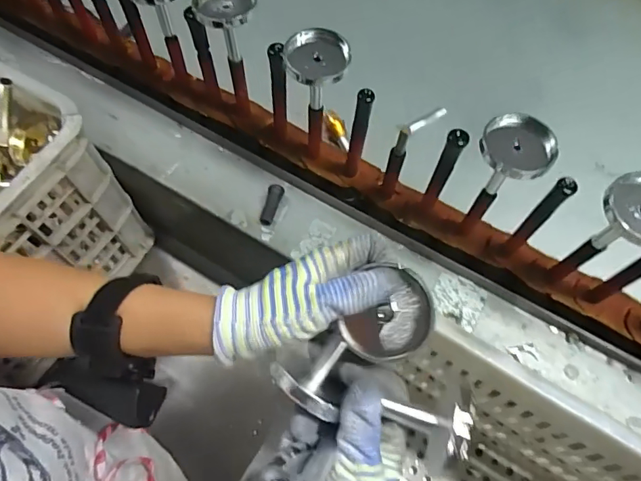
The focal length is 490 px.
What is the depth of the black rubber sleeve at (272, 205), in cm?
61.4
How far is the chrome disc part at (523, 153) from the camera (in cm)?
45.8
